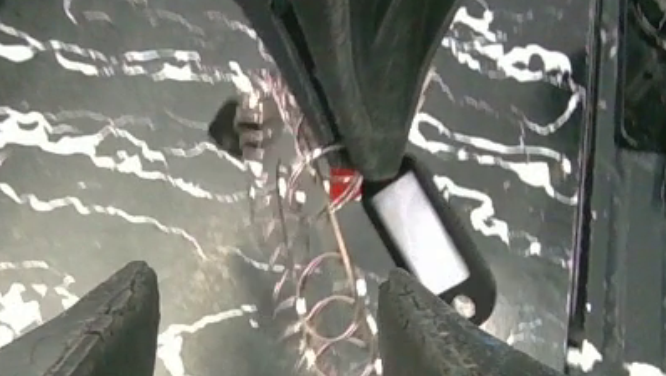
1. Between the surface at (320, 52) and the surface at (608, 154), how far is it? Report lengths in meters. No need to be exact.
0.32 m.
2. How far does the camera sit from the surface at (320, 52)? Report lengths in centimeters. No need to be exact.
15 cm.
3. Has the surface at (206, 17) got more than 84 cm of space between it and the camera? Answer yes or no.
No.
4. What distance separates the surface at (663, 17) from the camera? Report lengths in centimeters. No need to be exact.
44 cm.
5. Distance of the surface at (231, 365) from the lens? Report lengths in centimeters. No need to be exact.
35 cm.
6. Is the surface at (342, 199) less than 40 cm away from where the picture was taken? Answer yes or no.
Yes.
